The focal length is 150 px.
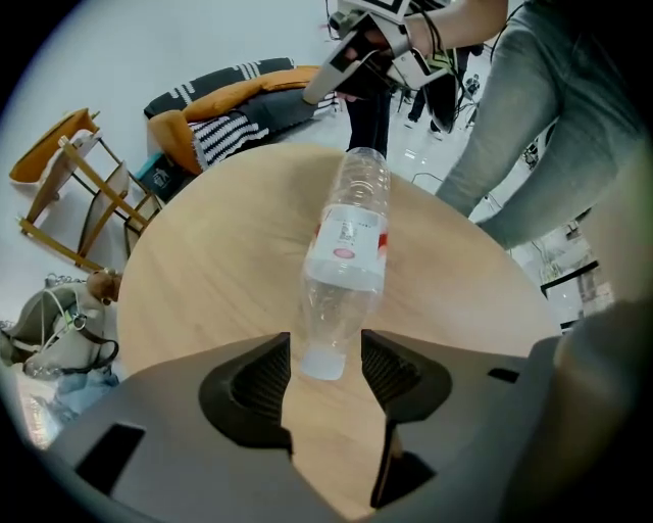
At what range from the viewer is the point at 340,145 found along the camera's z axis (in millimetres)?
1043

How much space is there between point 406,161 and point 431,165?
10.46 inches

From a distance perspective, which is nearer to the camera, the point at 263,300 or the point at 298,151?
the point at 263,300

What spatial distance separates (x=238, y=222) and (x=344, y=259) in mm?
154

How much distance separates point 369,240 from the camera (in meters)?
0.103

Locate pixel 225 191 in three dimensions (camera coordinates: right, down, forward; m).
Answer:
(-0.150, -0.104, 0.201)

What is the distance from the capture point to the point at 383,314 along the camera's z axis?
0.459 ft

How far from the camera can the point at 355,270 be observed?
0.095m

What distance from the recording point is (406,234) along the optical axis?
17.8 centimetres

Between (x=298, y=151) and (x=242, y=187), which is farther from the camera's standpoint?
(x=298, y=151)

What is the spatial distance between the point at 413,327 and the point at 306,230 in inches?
6.14

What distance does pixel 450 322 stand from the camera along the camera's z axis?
13.5 cm

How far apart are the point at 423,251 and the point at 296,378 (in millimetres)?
193

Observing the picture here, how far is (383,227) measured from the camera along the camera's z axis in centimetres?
12.0

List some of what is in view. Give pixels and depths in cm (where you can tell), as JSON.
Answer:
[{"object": "tabletop", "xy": [204, 276], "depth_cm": 14.8}, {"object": "clear plastic bottle", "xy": [348, 235]}]

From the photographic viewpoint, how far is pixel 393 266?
161 mm

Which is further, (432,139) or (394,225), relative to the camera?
(432,139)

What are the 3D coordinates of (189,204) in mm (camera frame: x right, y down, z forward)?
(-214, -87, 191)
